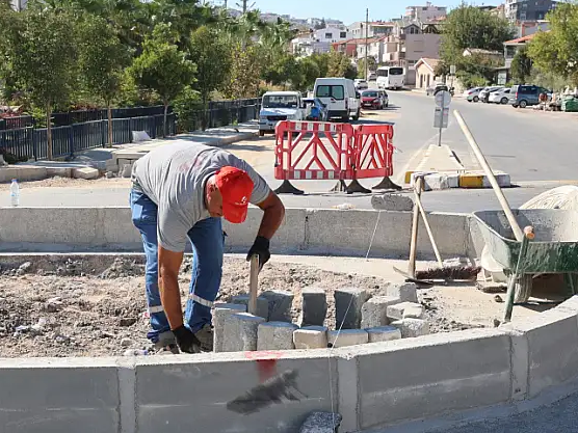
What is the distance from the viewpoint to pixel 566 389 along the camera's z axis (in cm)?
654

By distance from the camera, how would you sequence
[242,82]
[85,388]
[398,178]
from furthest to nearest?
[242,82]
[398,178]
[85,388]

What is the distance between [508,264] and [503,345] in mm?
2407

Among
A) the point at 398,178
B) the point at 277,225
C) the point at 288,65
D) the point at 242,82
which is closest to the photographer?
the point at 277,225

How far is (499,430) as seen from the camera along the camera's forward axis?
586 cm

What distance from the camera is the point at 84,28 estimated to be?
28.0 meters

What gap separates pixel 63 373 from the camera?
5380 mm

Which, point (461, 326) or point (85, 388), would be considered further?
point (461, 326)

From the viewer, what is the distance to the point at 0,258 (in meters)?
10.9

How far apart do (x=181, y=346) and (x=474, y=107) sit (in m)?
66.5

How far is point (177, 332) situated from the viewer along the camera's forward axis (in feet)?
21.6

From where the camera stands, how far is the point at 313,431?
541cm

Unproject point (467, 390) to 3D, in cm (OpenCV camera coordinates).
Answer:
(101, 99, 604)

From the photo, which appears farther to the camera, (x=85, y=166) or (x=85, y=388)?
(x=85, y=166)

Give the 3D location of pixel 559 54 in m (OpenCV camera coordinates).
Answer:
(18.45, -11.04, 74.01)

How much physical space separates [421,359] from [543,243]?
2658 mm

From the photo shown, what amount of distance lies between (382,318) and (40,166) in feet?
54.0

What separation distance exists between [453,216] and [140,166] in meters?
4.81

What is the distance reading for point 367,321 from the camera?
800cm

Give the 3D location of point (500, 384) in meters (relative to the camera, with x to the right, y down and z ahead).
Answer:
(1.22, 0.97, 6.16)

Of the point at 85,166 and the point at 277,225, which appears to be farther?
the point at 85,166

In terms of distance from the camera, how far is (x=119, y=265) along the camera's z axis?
1081 centimetres

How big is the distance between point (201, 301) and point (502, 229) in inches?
148
